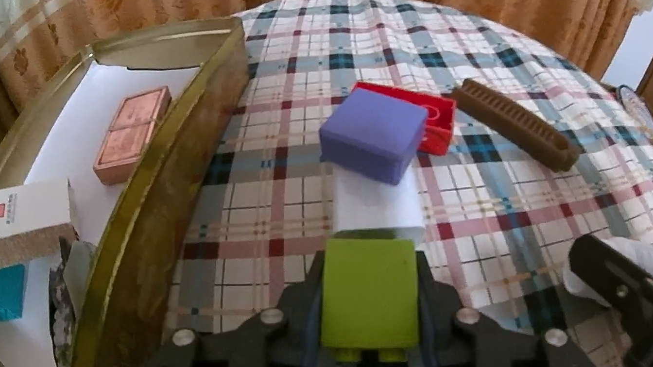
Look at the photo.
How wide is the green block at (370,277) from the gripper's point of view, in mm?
Around 31 millimetres
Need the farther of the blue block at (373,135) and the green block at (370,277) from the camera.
The blue block
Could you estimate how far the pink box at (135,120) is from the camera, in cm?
Around 14.8 centimetres
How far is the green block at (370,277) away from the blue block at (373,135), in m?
Around 0.058 metres
